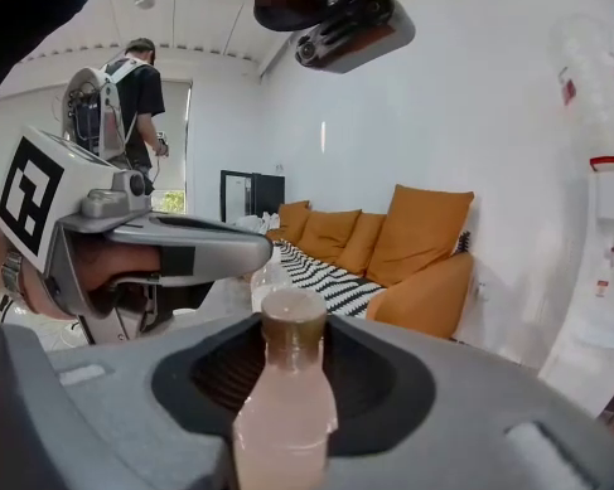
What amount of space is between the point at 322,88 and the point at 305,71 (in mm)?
463

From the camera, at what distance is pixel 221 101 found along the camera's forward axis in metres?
2.182

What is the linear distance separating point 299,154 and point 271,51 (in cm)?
172.2

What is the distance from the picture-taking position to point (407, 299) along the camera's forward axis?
16.70 inches

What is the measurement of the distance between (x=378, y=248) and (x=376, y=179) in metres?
0.501

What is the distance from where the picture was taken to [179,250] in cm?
10.0

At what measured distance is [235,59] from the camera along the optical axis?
1990mm

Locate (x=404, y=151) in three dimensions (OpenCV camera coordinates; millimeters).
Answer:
(585, -536, 984)

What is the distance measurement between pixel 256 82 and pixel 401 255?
3286 millimetres

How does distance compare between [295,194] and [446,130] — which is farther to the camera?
[295,194]

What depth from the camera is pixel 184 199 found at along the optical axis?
2.421 meters

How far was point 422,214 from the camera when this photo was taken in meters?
0.834

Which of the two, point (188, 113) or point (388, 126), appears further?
point (188, 113)

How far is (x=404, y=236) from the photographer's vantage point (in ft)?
2.866

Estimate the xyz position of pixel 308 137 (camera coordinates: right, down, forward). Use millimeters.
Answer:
(27, -1063, 1706)

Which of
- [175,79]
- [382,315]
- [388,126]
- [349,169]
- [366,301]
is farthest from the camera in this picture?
[175,79]

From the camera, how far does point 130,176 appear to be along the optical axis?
0.352 feet
